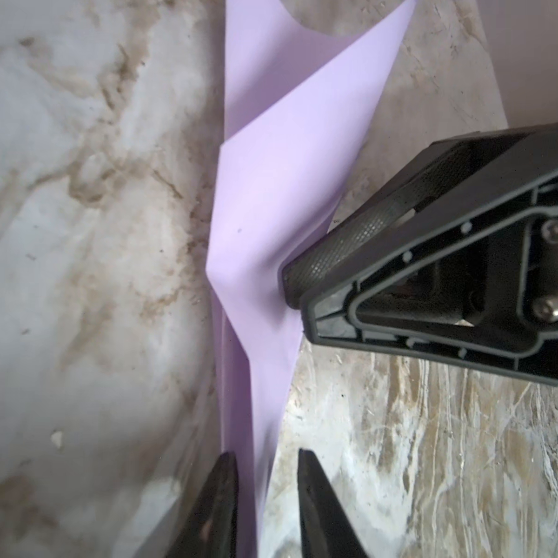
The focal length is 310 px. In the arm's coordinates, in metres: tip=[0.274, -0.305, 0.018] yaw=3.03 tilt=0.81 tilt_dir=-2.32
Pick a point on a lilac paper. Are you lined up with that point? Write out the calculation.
Lilac paper: pixel (277, 175)
Where the gripper would land if lowered vertically: (255, 470)
Offset right in the image ≈ 0.002 m
Offset up in the image ≈ 0.088 m
Image right, in the arm's axes = (cos(yaw), sin(yaw)) = (cos(3.03), sin(3.03)) = (-0.994, 0.111)
Image up, in the arm's axes = (-sin(yaw), cos(yaw)) = (-0.111, -0.994)
Move = offset right × image right + offset up × image up = 0.002 × (-0.994, 0.111) + 0.088 × (-0.111, -0.994) = (-0.012, -0.087) m
Target = tip + move = (0.274, -0.305) + (-0.012, -0.087) = (0.262, -0.392) m
Length of the move = √((-0.012)² + (-0.087)²) = 0.088 m
Lined up (within 0.02 m)? 0.088 ≥ 0.02, so no
